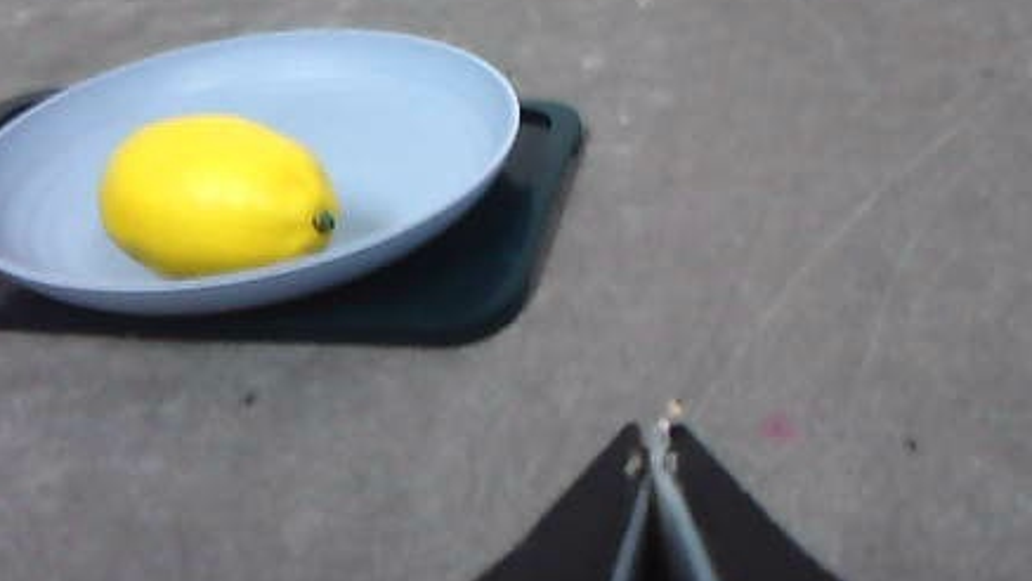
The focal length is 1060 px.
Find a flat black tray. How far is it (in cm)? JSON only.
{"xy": [499, 260], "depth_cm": 37.2}
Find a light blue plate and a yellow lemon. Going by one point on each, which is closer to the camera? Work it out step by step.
Light blue plate: at (412, 109), depth ≈ 45.0 cm
Yellow lemon: at (220, 194), depth ≈ 32.8 cm
Depths: 32.8 < 45.0
Answer: yellow lemon
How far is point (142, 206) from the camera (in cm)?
33.0
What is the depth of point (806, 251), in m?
0.381
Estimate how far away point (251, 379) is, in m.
0.335
